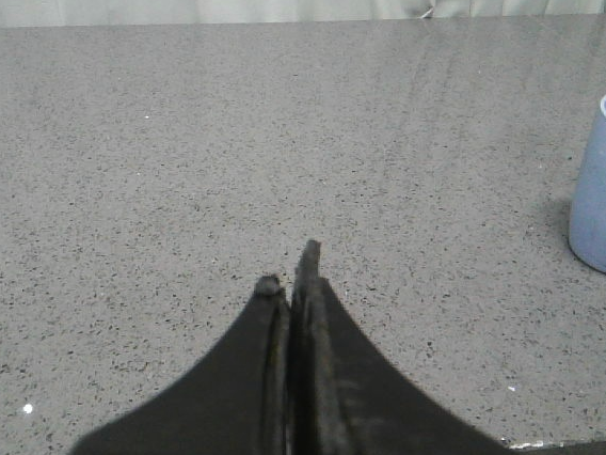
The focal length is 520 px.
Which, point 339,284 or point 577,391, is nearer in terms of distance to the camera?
point 577,391

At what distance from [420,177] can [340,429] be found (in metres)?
0.392

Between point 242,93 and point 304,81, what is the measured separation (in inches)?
2.96

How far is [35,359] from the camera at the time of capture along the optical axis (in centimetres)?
29.7

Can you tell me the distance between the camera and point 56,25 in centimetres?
71.1

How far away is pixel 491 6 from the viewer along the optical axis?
76.8 centimetres

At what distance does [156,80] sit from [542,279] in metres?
0.446

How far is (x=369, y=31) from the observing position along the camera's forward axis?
0.717 metres

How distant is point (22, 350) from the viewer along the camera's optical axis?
30.1 centimetres

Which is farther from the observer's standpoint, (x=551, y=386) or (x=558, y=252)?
(x=558, y=252)

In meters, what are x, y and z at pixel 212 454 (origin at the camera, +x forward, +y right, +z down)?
(0.057, -0.010, 0.024)

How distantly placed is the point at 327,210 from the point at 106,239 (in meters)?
0.163

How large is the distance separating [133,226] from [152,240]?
0.022 metres

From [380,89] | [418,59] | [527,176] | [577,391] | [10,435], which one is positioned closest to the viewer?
[10,435]

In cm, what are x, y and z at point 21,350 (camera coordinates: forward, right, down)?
(30.1, -15.9, 6.9)

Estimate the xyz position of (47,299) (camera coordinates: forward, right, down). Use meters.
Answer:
(0.331, -0.159, 0.045)

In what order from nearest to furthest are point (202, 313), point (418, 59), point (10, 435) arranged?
point (10, 435) < point (202, 313) < point (418, 59)

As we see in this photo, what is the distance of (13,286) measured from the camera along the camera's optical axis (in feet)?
1.112

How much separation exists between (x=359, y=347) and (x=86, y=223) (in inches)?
13.56

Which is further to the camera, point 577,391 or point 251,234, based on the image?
point 251,234

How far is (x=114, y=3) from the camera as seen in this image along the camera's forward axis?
2.302 ft

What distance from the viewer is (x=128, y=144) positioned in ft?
1.558

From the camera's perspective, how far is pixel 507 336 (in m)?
0.314
